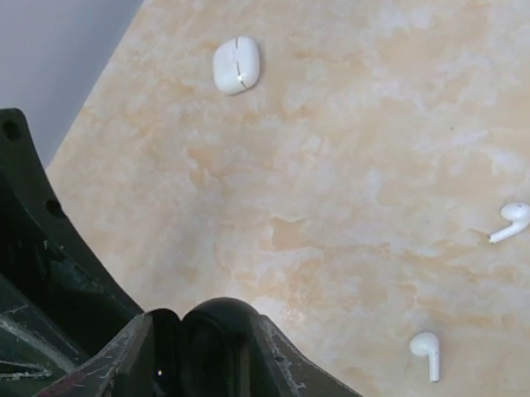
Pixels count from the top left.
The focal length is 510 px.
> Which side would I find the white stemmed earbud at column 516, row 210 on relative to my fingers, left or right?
right
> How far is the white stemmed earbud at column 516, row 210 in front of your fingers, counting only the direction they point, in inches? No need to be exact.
6
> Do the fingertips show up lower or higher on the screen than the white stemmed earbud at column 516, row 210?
lower
